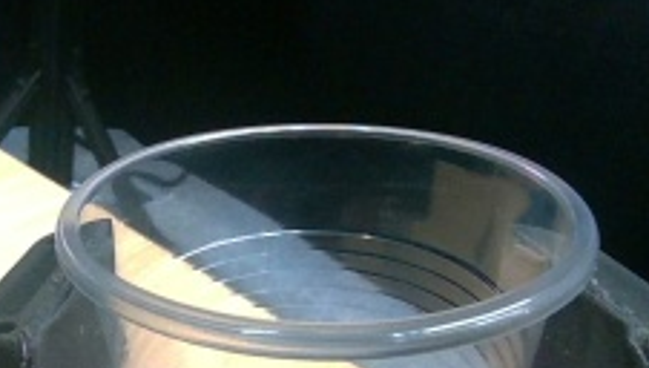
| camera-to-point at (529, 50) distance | 39.5 inches |
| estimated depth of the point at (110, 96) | 59.1 inches |
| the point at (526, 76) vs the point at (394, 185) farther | The point at (526, 76) |
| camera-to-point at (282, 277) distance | 5.2 inches |
